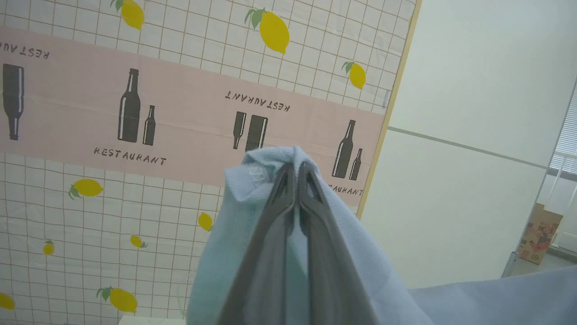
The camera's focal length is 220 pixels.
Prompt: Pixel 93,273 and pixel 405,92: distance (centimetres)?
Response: 116.4 cm

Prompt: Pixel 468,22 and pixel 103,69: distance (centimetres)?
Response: 118.0 cm

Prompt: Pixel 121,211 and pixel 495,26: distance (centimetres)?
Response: 143.7 cm

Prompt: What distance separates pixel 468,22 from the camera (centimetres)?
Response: 78.9 cm

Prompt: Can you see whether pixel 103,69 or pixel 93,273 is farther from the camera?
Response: Pixel 93,273

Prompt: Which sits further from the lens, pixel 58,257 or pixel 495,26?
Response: Pixel 495,26

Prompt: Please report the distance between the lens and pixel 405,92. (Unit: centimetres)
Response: 80.4 cm

